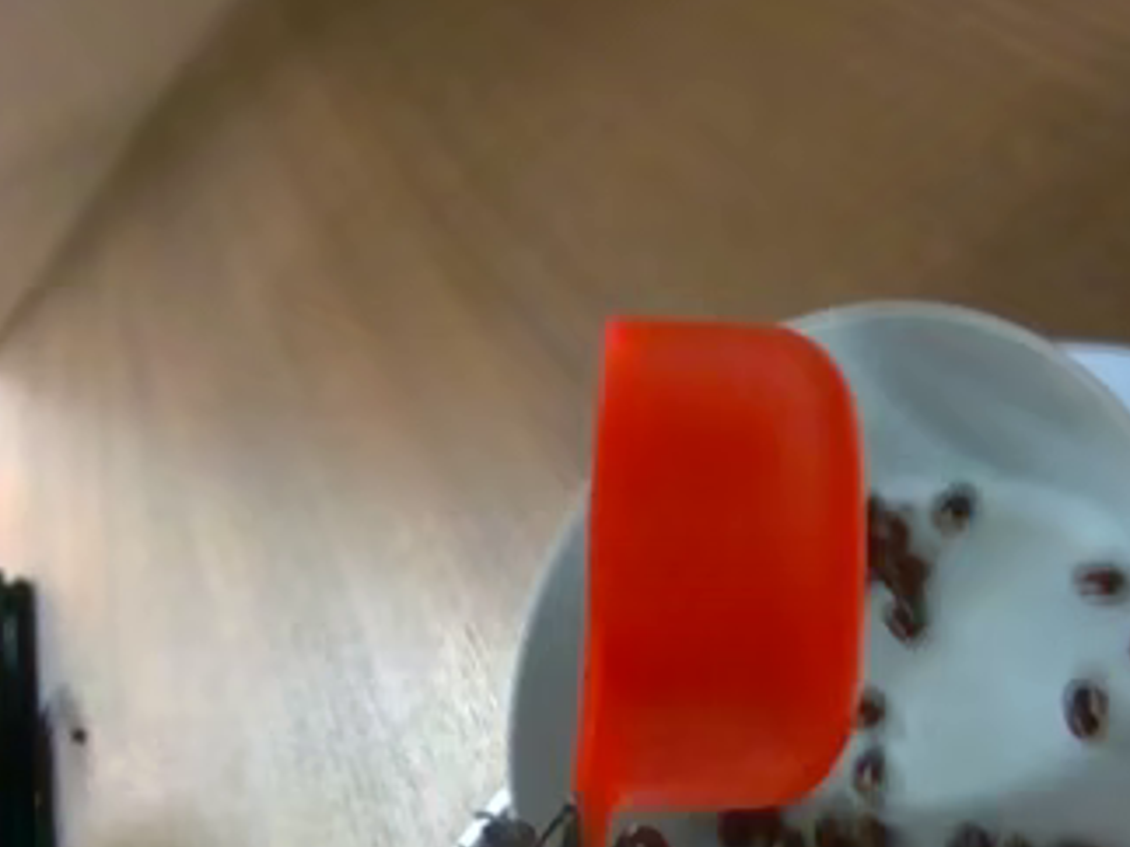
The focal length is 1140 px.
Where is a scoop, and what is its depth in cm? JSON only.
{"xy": [725, 474], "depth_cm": 9.6}
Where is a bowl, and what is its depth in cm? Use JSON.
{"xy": [991, 418], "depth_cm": 19.0}
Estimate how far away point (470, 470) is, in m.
0.399
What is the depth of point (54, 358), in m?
0.786
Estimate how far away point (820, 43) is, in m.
0.363
